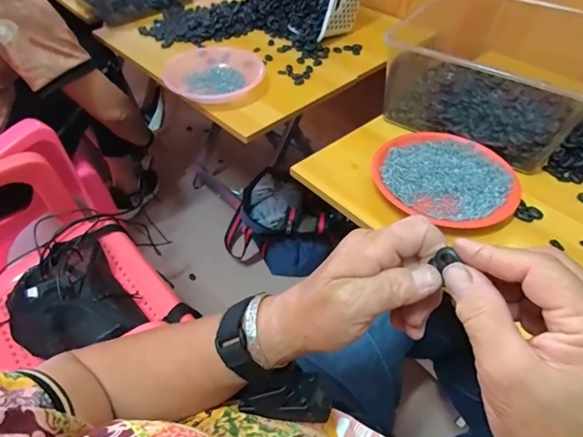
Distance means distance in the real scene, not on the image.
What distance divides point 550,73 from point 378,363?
27.48 inches

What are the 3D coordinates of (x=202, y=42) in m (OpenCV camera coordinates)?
(-0.210, -0.411, 0.911)

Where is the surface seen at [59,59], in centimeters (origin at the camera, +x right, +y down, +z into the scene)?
(-41.4, -28.4, 67.6)

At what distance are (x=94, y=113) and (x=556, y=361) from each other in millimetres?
897

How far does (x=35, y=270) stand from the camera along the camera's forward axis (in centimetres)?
69.0

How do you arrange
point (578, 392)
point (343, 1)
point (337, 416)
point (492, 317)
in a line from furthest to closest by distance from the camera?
point (343, 1) > point (337, 416) > point (492, 317) > point (578, 392)

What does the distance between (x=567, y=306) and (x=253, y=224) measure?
857 mm

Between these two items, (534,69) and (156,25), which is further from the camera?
(156,25)

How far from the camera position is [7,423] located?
190 millimetres

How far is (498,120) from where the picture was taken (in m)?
0.657

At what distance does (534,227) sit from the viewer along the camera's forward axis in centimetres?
56.0

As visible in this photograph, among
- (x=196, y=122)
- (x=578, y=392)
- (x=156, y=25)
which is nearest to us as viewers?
(x=578, y=392)

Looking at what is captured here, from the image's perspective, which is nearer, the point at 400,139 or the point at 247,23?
the point at 400,139

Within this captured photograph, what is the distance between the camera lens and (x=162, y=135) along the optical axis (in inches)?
70.09

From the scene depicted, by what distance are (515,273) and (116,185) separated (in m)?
1.099

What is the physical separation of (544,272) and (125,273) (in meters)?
0.674

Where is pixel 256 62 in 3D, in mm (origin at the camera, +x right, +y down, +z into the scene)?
(-75, -322, 814)

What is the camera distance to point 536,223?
56.4 centimetres

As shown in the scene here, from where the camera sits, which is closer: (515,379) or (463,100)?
(515,379)

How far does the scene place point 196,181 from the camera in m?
1.312

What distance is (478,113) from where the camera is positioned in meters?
0.674

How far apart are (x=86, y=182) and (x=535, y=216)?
87.6 cm

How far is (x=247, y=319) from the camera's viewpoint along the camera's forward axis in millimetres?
281
